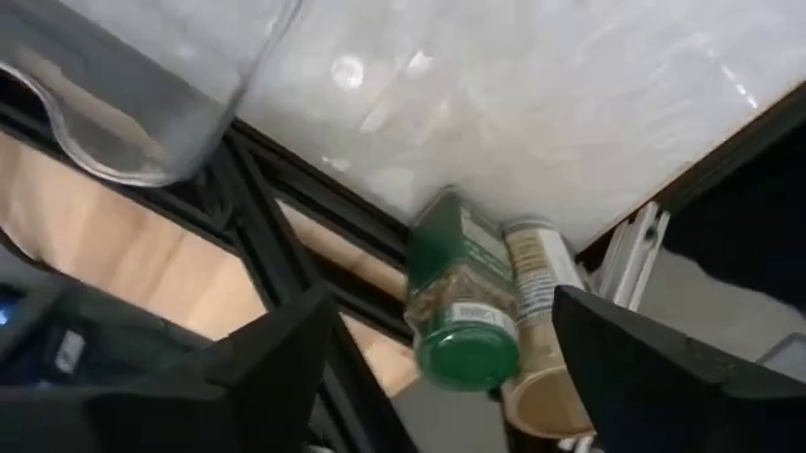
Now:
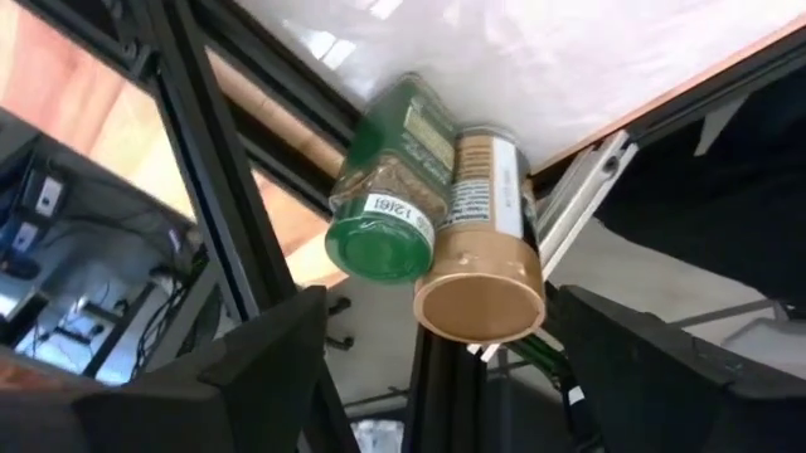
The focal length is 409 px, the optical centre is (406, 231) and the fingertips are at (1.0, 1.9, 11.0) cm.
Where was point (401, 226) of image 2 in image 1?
[489, 330]
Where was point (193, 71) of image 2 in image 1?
[267, 217]
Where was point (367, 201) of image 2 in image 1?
[451, 312]
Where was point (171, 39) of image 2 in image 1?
[249, 195]
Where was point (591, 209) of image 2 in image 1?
[643, 279]
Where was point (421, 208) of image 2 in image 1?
[500, 308]
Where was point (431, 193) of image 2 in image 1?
[502, 292]
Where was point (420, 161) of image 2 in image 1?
[485, 264]
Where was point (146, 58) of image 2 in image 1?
[230, 213]
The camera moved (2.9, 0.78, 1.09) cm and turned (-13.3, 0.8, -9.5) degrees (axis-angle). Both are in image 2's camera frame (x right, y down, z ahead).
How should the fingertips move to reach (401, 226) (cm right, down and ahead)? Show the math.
Same point in image 1: (489, 330)
Lens distortion: small
Corrected for the turn = (489, 330) rotated by (13.3, -0.8, 9.5) degrees = (471, 245)
Disparity in x = 471 − 401 = 70 px
Pixels from centre = 471 − 406 = 65 px
Depth = (focal length × move right − pixels from centre × move ahead) / disparity = (409 × 2.9 − 65 × 1.09) / 70 = (1186.1 − 70.85) / 70 = 1115.25 / 70 = 15.9 cm
Right of the camera = (x − centre x) × depth / focal length = (401 − 406) × 15.9 / 409 = -0.2 cm
Down from the camera = (y − centre y) × depth / focal length = (226 − 231) × 15.9 / 409 = -0.2 cm
From the fingertips = (right, down, depth) − fingertips = (-0.2, -0.2, 15.9) − (1.0, 1.9, 11.0) = (-1.2, -2.1, 4.9) cm
Between the fingers? no
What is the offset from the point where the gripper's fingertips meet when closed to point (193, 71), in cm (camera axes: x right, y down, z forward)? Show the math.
Same point in image 1: (267, 217)
Lens distortion: small
Corrected for the turn = (267, 217) rotated by (13.3, -0.8, 9.5) degrees = (267, 95)
Disparity in x = 267 − 193 = 74 px
Pixels from centre = 267 − 406 = -139 px
Depth = (focal length × move right − pixels from centre × move ahead) / disparity = (409 × 2.9 − (-139) × 1.09) / 74 = (1186.1 − (-151.51)) / 74 = 1337.61 / 74 = 18.1 cm
Right of the camera = (x − centre x) × depth / focal length = (193 − 406) × 18.1 / 409 = -9.4 cm
Down from the camera = (y − centre y) × depth / focal length = (71 − 231) × 18.1 / 409 = -7.1 cm
From the fingertips = (right, down, depth) − fingertips = (-9.4, -7.1, 18.1) − (1.0, 1.9, 11.0) = (-10.4, -9.0, 7.1) cm
Between the fingers? no
